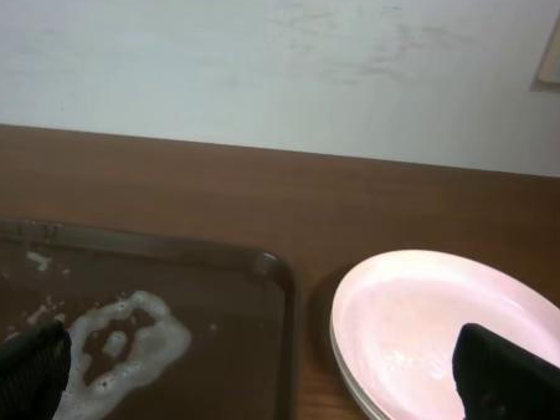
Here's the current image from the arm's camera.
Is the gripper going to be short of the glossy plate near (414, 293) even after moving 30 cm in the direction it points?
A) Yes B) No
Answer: B
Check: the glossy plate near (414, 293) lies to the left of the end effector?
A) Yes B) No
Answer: B
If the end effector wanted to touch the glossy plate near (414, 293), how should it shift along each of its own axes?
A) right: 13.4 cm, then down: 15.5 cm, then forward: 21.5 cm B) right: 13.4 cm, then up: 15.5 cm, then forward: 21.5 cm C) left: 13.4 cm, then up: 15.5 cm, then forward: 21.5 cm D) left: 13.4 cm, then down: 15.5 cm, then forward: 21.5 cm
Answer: A
